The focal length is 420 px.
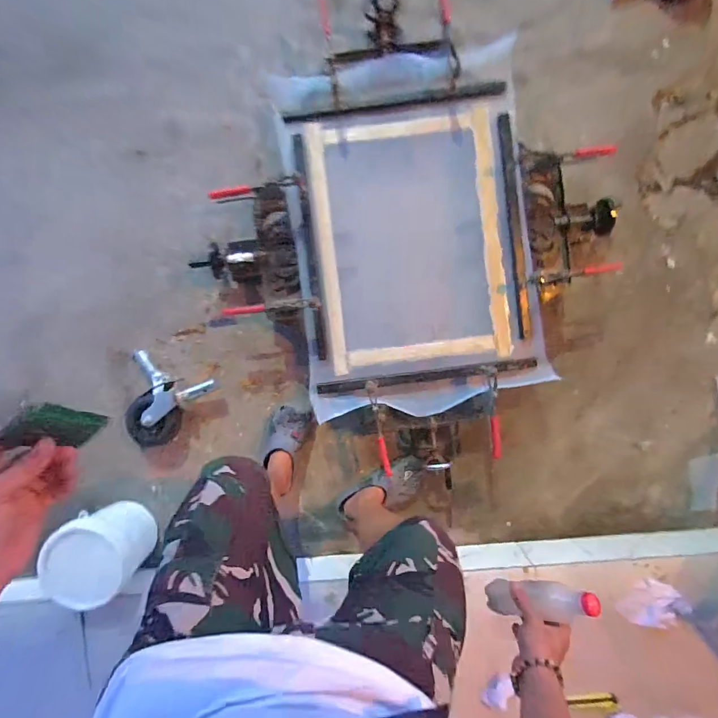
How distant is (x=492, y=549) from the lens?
3.917ft

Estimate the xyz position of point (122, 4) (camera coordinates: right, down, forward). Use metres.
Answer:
(-0.729, -1.090, 1.299)

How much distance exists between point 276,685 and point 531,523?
3.473 ft

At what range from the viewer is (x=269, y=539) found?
700mm

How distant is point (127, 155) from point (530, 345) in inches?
58.16

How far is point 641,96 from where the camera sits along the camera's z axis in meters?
1.147

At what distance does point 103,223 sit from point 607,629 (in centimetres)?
205.1

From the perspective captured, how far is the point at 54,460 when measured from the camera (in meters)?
0.389

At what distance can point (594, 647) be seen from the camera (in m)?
1.291

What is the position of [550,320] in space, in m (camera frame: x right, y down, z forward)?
(0.568, -0.114, 1.235)

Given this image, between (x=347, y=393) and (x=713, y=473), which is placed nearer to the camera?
(x=347, y=393)

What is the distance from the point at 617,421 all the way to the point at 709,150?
0.829 m

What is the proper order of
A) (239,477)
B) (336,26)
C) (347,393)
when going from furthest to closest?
(336,26)
(347,393)
(239,477)

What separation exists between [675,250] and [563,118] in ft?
1.689

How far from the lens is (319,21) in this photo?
122.1 centimetres

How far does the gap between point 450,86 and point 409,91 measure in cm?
10.7

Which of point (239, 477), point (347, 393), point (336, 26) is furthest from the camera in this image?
point (336, 26)

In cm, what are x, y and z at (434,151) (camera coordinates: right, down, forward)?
(20.6, -56.4, 114.7)

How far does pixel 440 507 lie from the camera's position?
4.119ft

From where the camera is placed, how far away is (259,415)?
122.8 centimetres

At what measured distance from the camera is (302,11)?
1.196m

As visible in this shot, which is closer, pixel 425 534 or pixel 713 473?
pixel 425 534

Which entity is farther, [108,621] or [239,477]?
[108,621]
